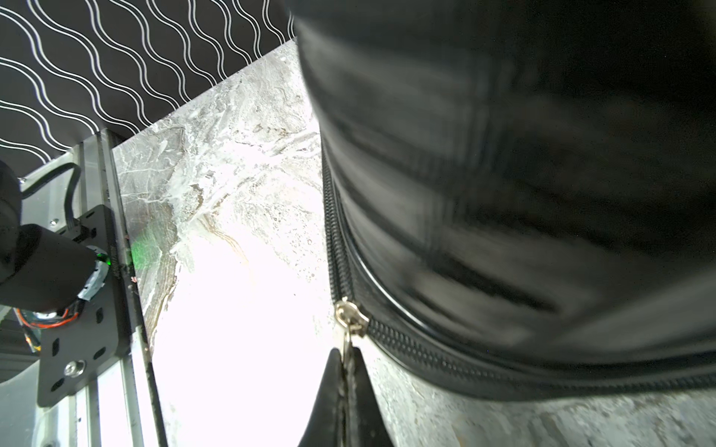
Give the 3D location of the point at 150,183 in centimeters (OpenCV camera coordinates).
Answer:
(-26.5, -4.6, 33.2)

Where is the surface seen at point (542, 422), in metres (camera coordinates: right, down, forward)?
(0.111, 0.109, 0.144)

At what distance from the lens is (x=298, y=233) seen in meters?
0.246

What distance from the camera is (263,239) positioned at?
0.820 ft

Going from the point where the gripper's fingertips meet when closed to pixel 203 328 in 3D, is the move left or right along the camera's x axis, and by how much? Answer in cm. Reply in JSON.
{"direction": "left", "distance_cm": 12.7}

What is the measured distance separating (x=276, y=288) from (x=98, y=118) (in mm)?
460

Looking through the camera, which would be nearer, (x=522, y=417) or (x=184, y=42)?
(x=522, y=417)

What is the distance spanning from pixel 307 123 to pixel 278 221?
0.460 ft

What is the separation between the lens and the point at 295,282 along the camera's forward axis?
0.721ft

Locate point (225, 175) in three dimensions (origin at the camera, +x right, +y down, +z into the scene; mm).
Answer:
(-153, -53, 310)

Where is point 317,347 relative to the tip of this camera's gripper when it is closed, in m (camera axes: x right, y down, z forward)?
(-0.025, 0.039, 0.094)

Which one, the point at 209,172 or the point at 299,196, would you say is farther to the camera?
the point at 209,172

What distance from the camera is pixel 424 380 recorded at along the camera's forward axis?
16.5cm

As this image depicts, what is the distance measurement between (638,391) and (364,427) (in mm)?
187

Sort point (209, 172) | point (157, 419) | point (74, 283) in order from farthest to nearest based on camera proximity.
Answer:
point (209, 172) > point (74, 283) > point (157, 419)

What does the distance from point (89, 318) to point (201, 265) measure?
0.335ft

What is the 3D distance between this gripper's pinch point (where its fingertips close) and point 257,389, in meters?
0.129

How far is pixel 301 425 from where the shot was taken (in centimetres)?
16.7

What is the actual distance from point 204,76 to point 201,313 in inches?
17.77

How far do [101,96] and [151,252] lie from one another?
32.2 centimetres

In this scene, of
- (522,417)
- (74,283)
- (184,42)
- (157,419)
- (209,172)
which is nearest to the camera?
(522,417)

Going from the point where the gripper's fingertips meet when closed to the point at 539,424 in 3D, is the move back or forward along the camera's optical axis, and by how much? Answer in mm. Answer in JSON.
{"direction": "forward", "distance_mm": 49}

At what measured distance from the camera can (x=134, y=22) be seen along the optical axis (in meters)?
0.391

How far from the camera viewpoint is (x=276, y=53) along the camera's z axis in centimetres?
44.7

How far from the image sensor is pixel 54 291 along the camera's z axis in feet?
0.721

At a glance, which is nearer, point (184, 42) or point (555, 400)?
point (555, 400)

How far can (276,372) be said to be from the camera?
187mm
